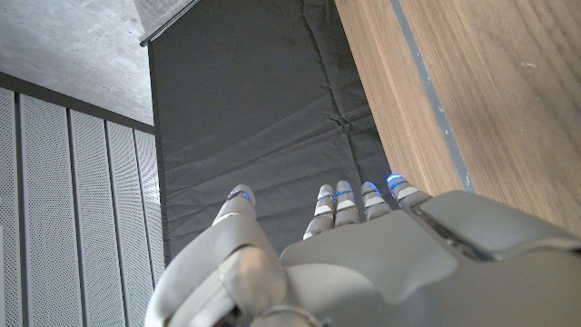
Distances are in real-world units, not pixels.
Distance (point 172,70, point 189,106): 0.210 m.
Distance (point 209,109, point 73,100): 1.199 m.
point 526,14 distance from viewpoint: 0.113 m.
